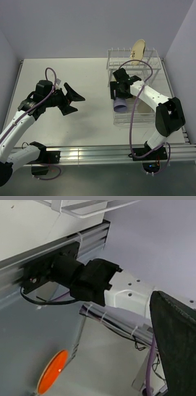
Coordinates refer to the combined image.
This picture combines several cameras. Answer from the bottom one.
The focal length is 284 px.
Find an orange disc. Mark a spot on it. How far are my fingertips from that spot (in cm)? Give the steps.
Where the fingertips would meet: pixel (68, 295), depth ≈ 14.9 cm
Orange disc: pixel (53, 371), depth ≈ 88.8 cm
Forward = object depth - fingertip depth = 88.8 - 14.9 = 73.9 cm
Right of the fingertips ≈ -7.8 cm
Down from the fingertips ≈ 33.0 cm
Straight-line distance = √(forward² + right² + down²) = √(73.9² + (-7.8)² + 33.0²) = 81.3 cm
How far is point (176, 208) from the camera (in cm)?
75.3
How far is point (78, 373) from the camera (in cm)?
121.2
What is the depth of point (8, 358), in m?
0.641
